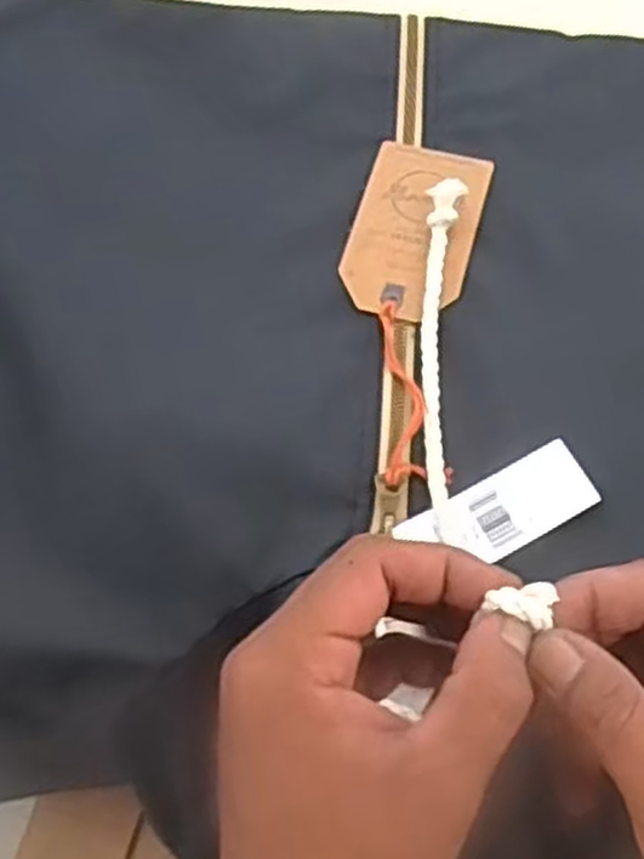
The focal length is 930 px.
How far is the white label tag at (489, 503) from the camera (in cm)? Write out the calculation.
Endpoints: (396, 538), (567, 445)
True size ≈ 8.0 cm
Size in the image = √((567 - 396)² + (538 - 445)²) = 195 px
Depth = focal length · true size / size in the image = 930 · 8.0 / 195 = 38.2 cm
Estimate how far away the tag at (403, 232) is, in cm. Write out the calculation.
Endpoints: (441, 151), (396, 319)
True size ≈ 8.4 cm
Size in the image = √((441 - 396)² + (319 - 151)²) = 174 px
Depth = focal length · true size / size in the image = 930 · 8.4 / 174 = 44.9 cm
